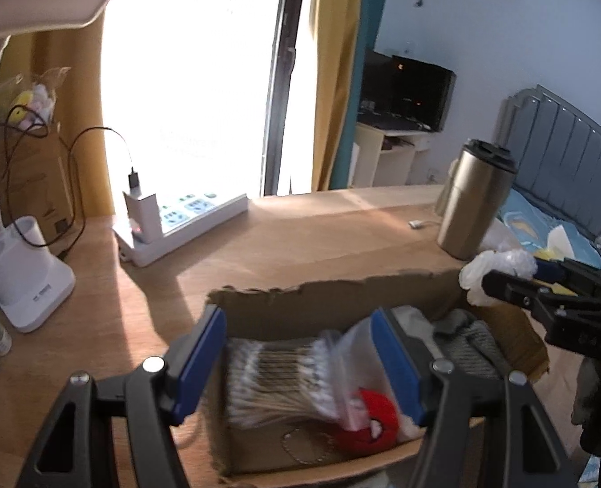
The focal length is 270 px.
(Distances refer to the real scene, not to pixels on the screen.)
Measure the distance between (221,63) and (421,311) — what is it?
113.0 centimetres

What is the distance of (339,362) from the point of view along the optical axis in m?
0.18

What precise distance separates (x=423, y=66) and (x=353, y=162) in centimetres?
94.0

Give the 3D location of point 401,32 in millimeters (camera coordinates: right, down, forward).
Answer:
(742, -1527, 1429)

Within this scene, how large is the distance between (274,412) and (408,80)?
6.219ft

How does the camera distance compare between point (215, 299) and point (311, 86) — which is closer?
point (215, 299)

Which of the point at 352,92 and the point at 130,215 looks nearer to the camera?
the point at 130,215

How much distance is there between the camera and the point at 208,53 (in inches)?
33.62

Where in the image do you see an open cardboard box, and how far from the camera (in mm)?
(320, 298), 197 mm

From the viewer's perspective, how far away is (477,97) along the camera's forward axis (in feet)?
4.71

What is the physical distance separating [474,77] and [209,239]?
2.07 metres

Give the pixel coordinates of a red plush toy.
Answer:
(376,423)

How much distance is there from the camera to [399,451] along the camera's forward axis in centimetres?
11.3

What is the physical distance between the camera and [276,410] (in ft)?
0.47

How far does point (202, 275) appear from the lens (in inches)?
10.99

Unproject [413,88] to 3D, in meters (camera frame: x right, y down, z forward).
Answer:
(0.735, -1.008, 1.455)

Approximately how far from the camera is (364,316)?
219 mm

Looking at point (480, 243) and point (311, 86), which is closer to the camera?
point (480, 243)

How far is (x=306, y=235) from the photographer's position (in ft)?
1.19
